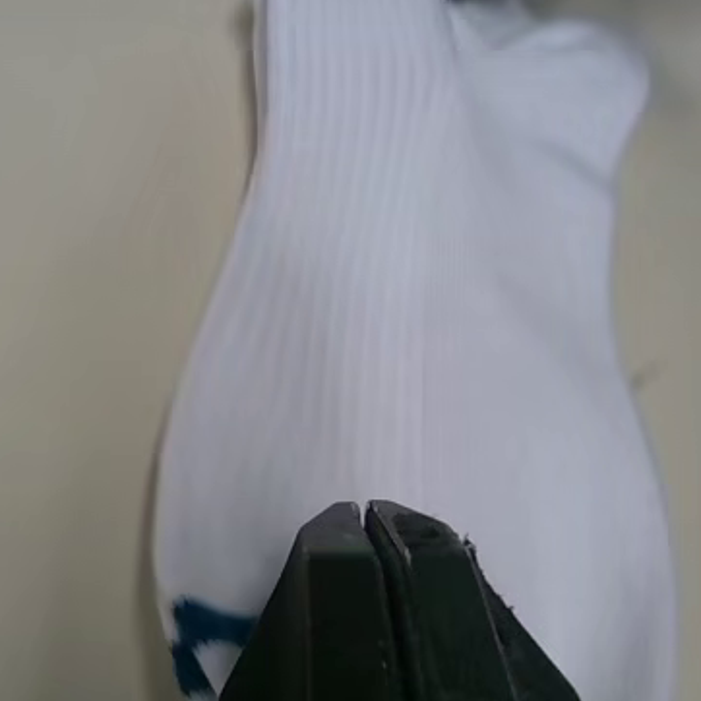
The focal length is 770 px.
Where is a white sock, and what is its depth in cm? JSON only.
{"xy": [405, 345], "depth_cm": 12.7}
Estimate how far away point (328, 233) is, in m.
0.14
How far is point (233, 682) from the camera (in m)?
0.07
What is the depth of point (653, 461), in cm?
13.8
